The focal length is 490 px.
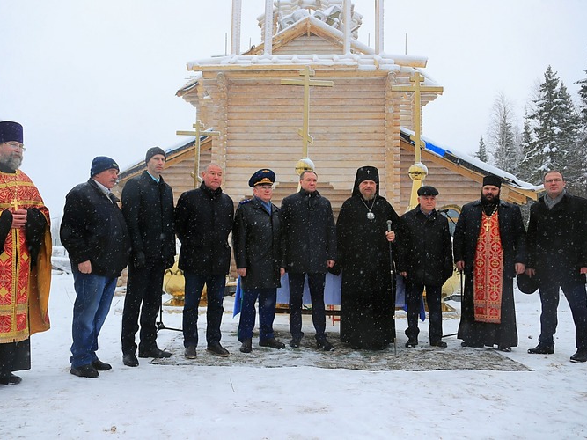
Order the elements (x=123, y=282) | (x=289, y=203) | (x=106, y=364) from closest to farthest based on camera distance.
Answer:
(x=106, y=364) < (x=289, y=203) < (x=123, y=282)

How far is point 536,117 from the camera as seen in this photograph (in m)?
25.7

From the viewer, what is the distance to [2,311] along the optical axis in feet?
12.1

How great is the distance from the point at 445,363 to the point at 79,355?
3.32 m

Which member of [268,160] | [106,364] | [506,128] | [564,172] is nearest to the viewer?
[106,364]

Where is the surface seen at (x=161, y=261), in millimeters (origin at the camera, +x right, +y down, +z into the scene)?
(-1257, 398, 4615)

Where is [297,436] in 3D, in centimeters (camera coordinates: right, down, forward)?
(2, 122, 276)

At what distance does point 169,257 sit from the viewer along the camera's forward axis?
464cm

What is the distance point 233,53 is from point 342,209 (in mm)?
7359

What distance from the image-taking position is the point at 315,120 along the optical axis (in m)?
11.5

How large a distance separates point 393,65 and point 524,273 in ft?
21.6

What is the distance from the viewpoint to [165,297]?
38.4ft

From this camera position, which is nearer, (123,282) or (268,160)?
(268,160)

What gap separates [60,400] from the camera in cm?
330

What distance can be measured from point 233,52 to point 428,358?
900 centimetres

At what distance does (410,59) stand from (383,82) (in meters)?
0.91

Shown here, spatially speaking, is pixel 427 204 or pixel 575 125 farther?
pixel 575 125

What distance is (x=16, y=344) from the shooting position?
12.4 ft

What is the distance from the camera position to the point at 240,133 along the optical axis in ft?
38.0

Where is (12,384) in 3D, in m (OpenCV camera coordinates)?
(-2.17, 1.27, 3.72)

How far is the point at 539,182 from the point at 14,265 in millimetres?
24891

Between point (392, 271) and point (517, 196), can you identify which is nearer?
point (392, 271)

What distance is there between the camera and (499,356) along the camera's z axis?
16.7ft
